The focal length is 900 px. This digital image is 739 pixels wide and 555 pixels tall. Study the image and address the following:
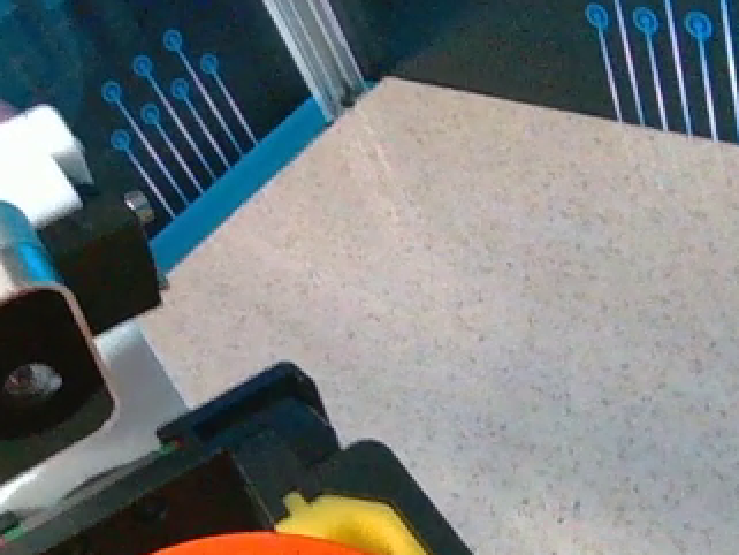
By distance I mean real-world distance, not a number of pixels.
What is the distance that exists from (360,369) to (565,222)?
0.556 feet

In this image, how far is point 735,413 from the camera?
47.7cm

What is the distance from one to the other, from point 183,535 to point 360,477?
3.8cm

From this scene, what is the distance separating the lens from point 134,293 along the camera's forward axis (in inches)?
6.08

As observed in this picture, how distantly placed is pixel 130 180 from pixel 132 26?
13.5 centimetres

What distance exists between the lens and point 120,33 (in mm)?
768

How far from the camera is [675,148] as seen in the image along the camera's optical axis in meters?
0.64

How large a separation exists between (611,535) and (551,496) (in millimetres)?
38

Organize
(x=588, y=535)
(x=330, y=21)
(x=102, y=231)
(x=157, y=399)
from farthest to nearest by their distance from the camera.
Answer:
(x=330, y=21), (x=588, y=535), (x=157, y=399), (x=102, y=231)

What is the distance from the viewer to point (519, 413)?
1.731ft

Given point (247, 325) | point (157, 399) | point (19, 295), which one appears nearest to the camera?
point (19, 295)

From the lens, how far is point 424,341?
0.60 metres

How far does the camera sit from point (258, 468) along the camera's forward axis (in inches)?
6.46

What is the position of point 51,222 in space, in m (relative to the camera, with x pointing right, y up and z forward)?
(-0.053, 0.009, 0.146)

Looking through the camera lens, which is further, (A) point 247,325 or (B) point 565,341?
(A) point 247,325

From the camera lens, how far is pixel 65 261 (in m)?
0.14

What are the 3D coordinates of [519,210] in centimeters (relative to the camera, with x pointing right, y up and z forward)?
(10.3, 4.6, 65.6)

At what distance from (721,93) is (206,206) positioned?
453mm

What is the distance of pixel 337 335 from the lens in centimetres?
63.5

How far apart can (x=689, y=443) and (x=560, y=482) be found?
6.6 cm

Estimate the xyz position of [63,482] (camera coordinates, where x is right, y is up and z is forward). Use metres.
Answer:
(-0.062, -0.042, 0.175)

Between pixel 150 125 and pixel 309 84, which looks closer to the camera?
pixel 150 125

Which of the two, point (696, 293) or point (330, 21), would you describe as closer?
point (696, 293)
